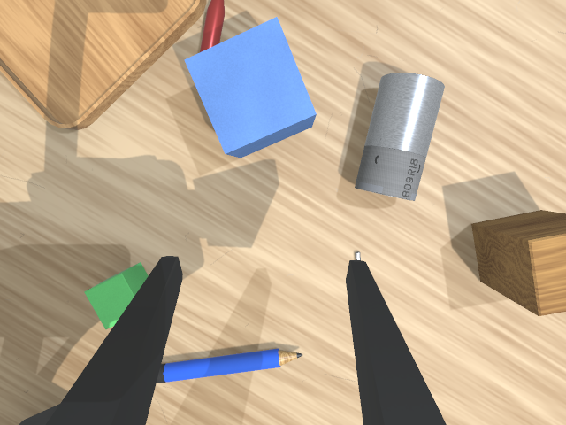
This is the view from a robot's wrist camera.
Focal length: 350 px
fingers to the marker near (225, 365) how far
Give it in meters. The gap from the gripper tips to the marker near (225, 365) is around 0.117 metres.
After a 0.2 metres push forward along its pointing axis, is the end effector still shy of the cube near (252, 89)? Answer yes or no. No.
would 0.02 metres of forward travel leave the gripper short of the cube near (116, 294)
Answer yes or no. Yes.
Please estimate the fingertips' distance from the plug near (213, 25). Give it in meters. The distance separating the plug near (213, 25) from the fingertips is 0.143 metres.
How much further along its pointing direction must the tool tip go to reach the level of the surface at (165, 65) in meters? In the gripper's forward direction, the gap from the tips to the surface at (165, 65) measures 0.127 metres.
